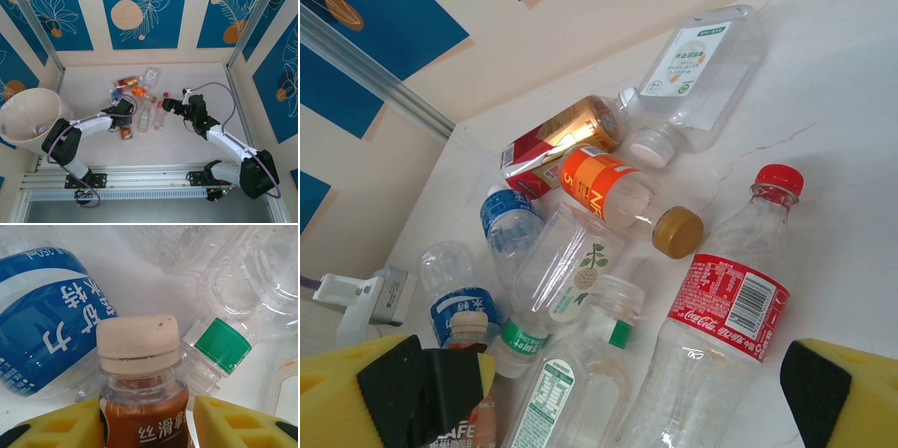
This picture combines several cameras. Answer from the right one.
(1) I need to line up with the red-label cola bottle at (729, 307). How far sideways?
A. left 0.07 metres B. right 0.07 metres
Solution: B
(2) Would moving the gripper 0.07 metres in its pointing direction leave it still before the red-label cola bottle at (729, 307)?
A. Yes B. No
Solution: A
